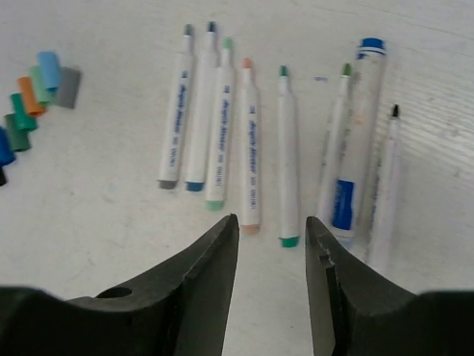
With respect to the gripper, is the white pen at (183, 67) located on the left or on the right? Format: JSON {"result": "left"}
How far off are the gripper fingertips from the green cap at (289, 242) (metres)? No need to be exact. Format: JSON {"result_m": 0.09}
